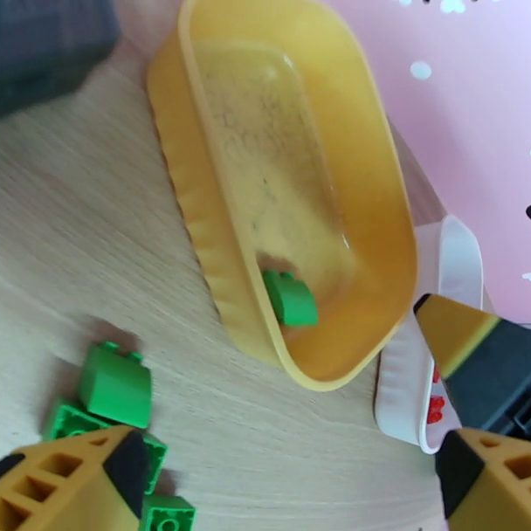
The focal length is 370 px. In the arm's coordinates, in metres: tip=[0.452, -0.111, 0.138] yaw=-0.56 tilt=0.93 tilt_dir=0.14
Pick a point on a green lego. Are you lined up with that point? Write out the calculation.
Green lego: pixel (113, 389)
Going straight down, the gripper lands at: (142, 384)
Offset right in the picture ≈ -0.016 m
Offset up in the picture ≈ -0.002 m
Picture right, in the arm's axes = (cos(yaw), sin(yaw)) = (cos(-0.56), sin(-0.56)) = (0.847, -0.531)
Picture up, in the arm's axes = (-sin(yaw), cos(yaw)) = (0.531, 0.847)
Move = offset right × picture right + offset up × picture up = -0.016 × (0.847, -0.531) + (-0.002) × (0.531, 0.847) = (-0.015, 0.007) m
Target = tip + move = (0.452, -0.111) + (-0.015, 0.007) = (0.437, -0.104) m
Length of the move = √((-0.015)² + 0.007²) = 0.017 m
Lined up (within 0.02 m)? 0.017 < 0.02, so yes
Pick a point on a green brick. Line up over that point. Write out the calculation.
Green brick: pixel (67, 419)
Going straight down, the gripper lands at: (142, 384)
Offset right in the picture ≈ -0.039 m
Offset up in the picture ≈ -0.017 m
Picture right, in the arm's axes = (cos(yaw), sin(yaw)) = (cos(-0.56), sin(-0.56)) = (0.847, -0.531)
Picture up, in the arm's axes = (-sin(yaw), cos(yaw)) = (0.531, 0.847)
Move = offset right × picture right + offset up × picture up = -0.039 × (0.847, -0.531) + (-0.017) × (0.531, 0.847) = (-0.042, 0.006) m
Target = tip + move = (0.452, -0.111) + (-0.042, 0.006) = (0.410, -0.105) m
Length of the move = √((-0.042)² + 0.006²) = 0.042 m
Lined up before moving (within 0.02 m)? 0.042 ≥ 0.02, so no
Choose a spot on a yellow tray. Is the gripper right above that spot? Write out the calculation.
Yellow tray: pixel (279, 146)
Going straight down, the gripper lands at: (142, 384)
Offset right in the picture ≈ 0.107 m
Offset up in the picture ≈ 0.152 m
Picture right, in the arm's axes = (cos(yaw), sin(yaw)) = (cos(-0.56), sin(-0.56)) = (0.847, -0.531)
Picture up, in the arm's axes = (-sin(yaw), cos(yaw)) = (0.531, 0.847)
Move = offset right × picture right + offset up × picture up = 0.107 × (0.847, -0.531) + 0.152 × (0.531, 0.847) = (0.171, 0.072) m
Target = tip + move = (0.452, -0.111) + (0.171, 0.072) = (0.623, -0.039) m
Length of the move = √(0.171² + 0.072²) = 0.186 m
Lined up (within 0.02 m)? 0.186 ≥ 0.02, so no
